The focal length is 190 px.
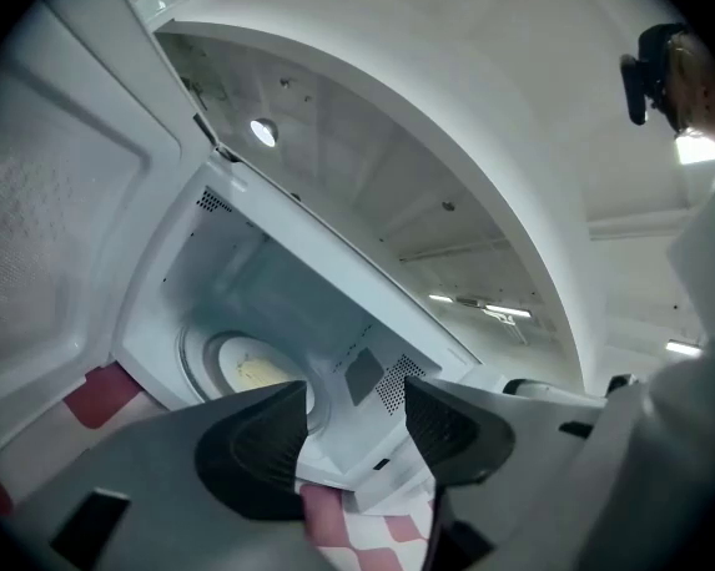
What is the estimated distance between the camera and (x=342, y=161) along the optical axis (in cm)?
377.4

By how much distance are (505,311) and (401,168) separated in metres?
3.52

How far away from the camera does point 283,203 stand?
0.13 meters

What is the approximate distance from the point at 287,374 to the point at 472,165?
1.45 m

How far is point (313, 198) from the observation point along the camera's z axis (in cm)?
536.1

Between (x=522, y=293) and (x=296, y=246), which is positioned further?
(x=522, y=293)

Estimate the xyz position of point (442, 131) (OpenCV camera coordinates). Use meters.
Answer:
(0.532, -0.956, 0.922)

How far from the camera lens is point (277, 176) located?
4934mm

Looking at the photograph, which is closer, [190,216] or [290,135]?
[190,216]

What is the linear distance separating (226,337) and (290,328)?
0.477 ft

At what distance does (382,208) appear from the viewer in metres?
4.55

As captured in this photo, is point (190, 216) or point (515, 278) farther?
point (515, 278)

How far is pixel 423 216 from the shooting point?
3.83 m

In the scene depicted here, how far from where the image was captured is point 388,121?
2300 mm

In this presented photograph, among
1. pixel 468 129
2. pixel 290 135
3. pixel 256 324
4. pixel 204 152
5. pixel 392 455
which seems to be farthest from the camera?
pixel 290 135

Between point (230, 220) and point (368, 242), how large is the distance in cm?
585.1

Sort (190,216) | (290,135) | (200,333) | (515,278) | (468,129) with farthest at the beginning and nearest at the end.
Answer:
(290,135) → (515,278) → (468,129) → (200,333) → (190,216)

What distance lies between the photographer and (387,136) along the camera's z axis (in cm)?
257.7

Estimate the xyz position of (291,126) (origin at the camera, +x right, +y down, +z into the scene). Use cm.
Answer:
(-147.6, -363.0, 338.0)

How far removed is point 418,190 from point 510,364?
14.866ft

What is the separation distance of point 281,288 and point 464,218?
3.65 m

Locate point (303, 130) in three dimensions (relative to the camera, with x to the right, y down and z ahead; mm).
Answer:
(-1155, -3426, 3351)

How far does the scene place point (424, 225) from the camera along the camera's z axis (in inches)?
159.76
